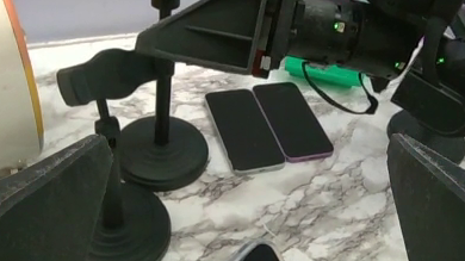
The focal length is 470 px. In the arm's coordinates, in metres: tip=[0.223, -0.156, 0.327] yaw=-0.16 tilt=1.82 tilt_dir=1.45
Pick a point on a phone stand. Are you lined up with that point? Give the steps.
Phone stand: pixel (163, 149)
Going straight down, the gripper lands: below the image
Gap right in the image ~ -0.067 m
Gap up in the image ~ 0.287 m
Image right, in the arm's axes = (cos(yaw), sin(yaw)) = (cos(-0.16), sin(-0.16)) = (0.987, -0.159)
Image up, in the arm's axes = (-sin(yaw), cos(yaw)) = (0.159, 0.987)
Move = gap right * image right + gap up * image up = -0.067 * (0.987, -0.159) + 0.287 * (0.159, 0.987) = (-0.020, 0.294) m
Goal = tip + move = (0.223, -0.156) + (-0.020, 0.294) = (0.203, 0.138) m
Length of the move = sqrt((-0.020)**2 + 0.294**2) = 0.295 m
Lined up (within 0.02 m)? 0.295 >= 0.02, so no
